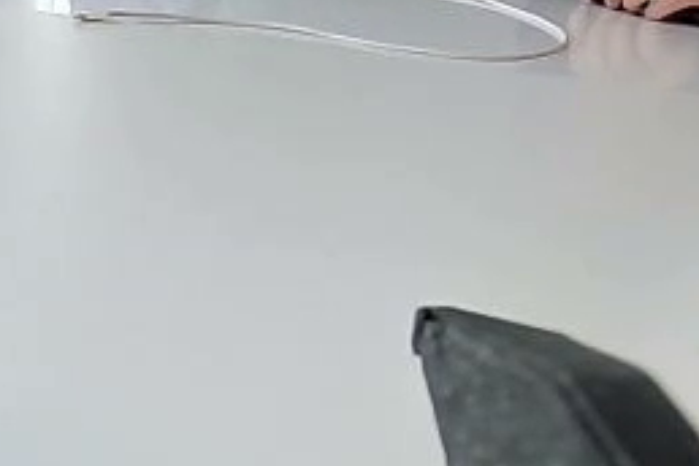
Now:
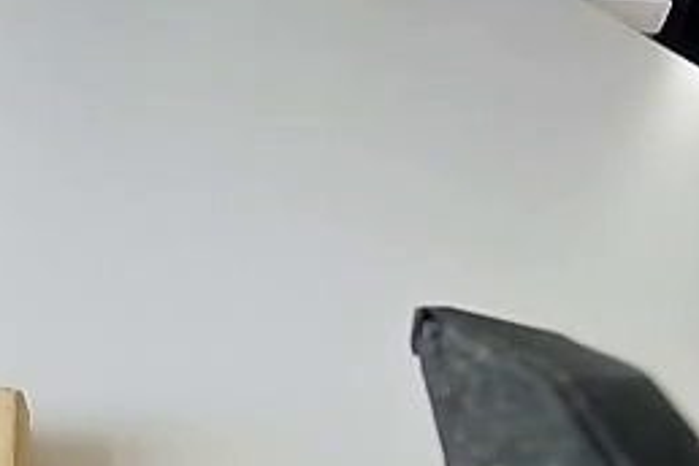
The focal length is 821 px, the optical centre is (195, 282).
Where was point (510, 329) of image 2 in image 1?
on the gripper
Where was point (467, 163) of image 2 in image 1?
[693, 312]
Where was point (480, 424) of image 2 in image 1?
on the gripper
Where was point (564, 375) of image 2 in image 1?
on the gripper
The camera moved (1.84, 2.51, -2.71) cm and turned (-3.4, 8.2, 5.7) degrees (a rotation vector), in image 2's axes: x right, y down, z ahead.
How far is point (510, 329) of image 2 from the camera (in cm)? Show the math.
Same point in image 1: it moves with the camera, so can't triangulate
Depth by eye ≈ 8.7 cm
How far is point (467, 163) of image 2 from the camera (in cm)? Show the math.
Same point in image 1: (693, 312)
Lens distortion: small
Corrected for the turn = (693, 312) rotated by (3.4, -8.2, -5.7) degrees = (543, 222)
Parallax in x = 543 - 467 = 76 px
Pixels from centre = 543 - 195 = 348 px
Depth = (focal length * move right - pixels from centre * move ahead) / parallax = (821 * 1.84 - 348 * (-2.71)) / 76 = (1510.64 - (-943.08)) / 76 = 2453.72 / 76 = 32.3 cm
